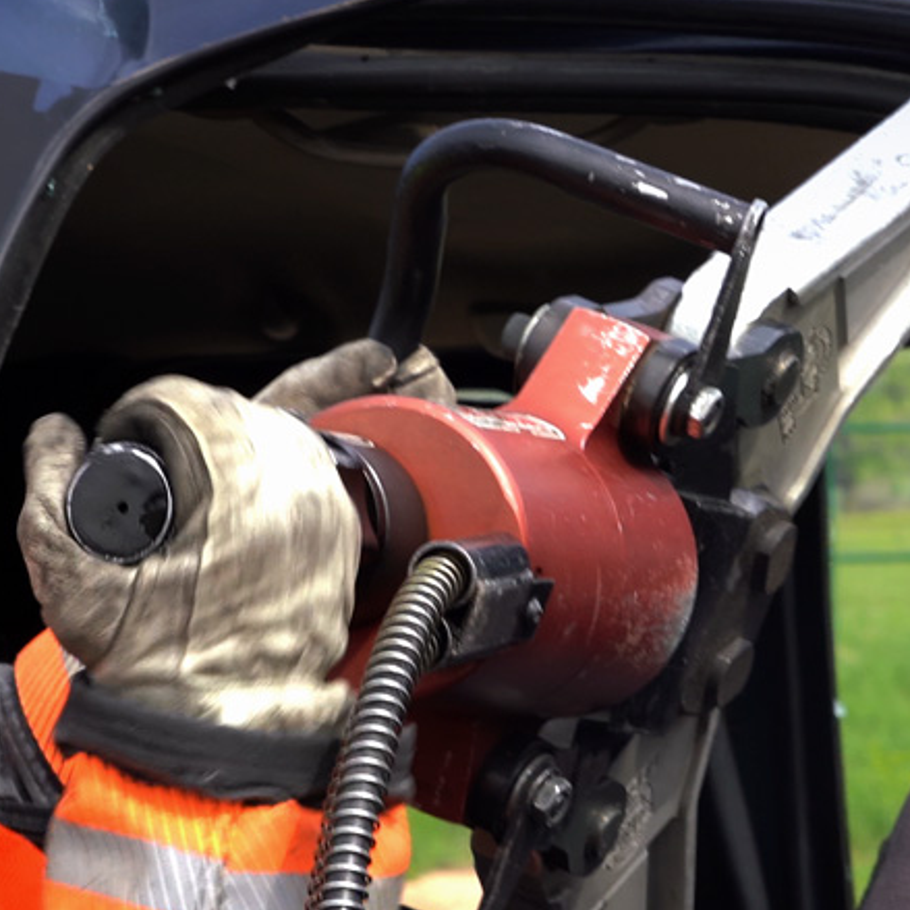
How much is the width of the gray work glove located at (212,560)? No need to be exact. Answer in a sentence.
Side to side, the width of the gray work glove located at (212,560) is about 12 cm.
From this vantage point, how far off is the gray work glove located at (212,560)? No need to be exact. Answer in a sentence.
Relative to the camera, the gray work glove located at (212,560) sits at a depth of 115 cm.
